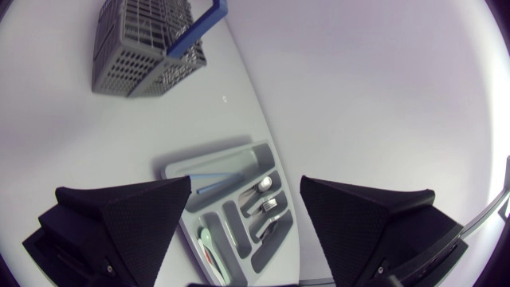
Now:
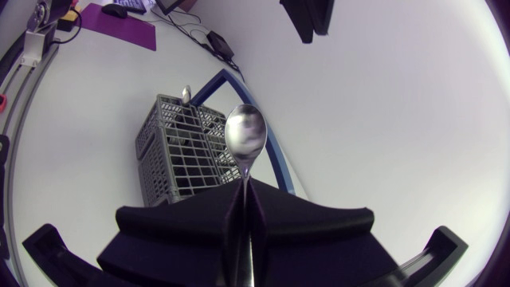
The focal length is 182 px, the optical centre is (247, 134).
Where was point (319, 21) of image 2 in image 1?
moved
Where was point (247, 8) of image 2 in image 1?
out of view
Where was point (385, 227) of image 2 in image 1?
[338, 154]
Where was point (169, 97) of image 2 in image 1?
out of view
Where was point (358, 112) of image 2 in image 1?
[323, 34]
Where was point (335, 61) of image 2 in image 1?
out of view
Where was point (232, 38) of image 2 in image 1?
out of view
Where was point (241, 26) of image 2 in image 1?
out of view
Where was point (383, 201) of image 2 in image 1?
[338, 125]
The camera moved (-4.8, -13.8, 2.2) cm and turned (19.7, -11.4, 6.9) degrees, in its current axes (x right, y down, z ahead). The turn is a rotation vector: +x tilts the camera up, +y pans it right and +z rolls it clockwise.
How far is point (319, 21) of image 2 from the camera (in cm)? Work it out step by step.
Match in image 1: it moved, so can't triangulate
Depth by eye: about 13.8 cm
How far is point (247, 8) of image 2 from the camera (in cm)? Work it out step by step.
Match in image 1: out of view, so can't triangulate
Depth by eye: about 110.4 cm
